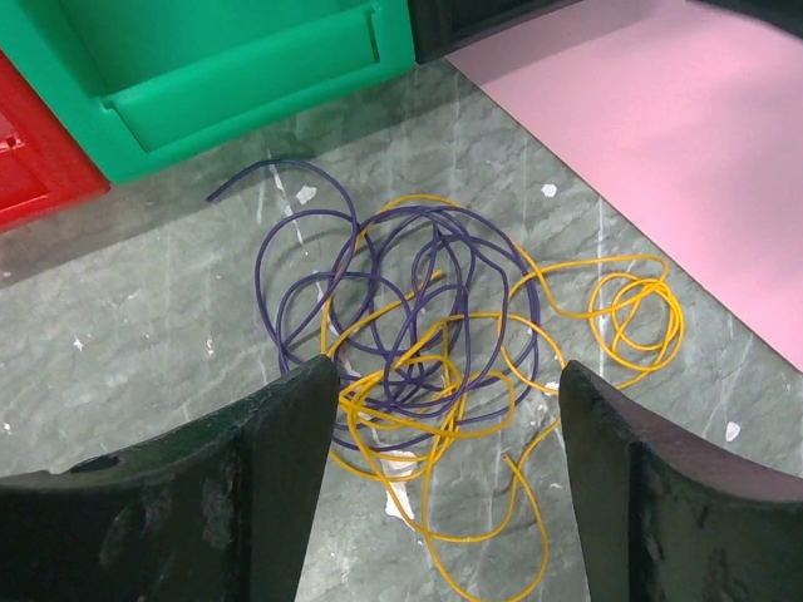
Along the approach direction, how far must the gripper still advance to reach the green bin at (265, 59)? Reply in plain English. Projected onto the approach axis, the distance from the fingertips to the green bin at (265, 59) comes to 102 millimeters.
Tell me if the green bin at (265, 59) is further right than the fingers. No
Is the fingertip distance to the pink sheet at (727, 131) shorter than 530 millimeters? Yes
How big is the sideways gap from the hand to the black bin at (468, 28), and which way? Reply in plain English. The lateral move that lines the hand up with the black bin at (468, 28) is 4 millimeters to the right.
Suppose you drive the end effector forward by 90 millimeters. Would you still come up short of the black bin at (468, 28)? Yes
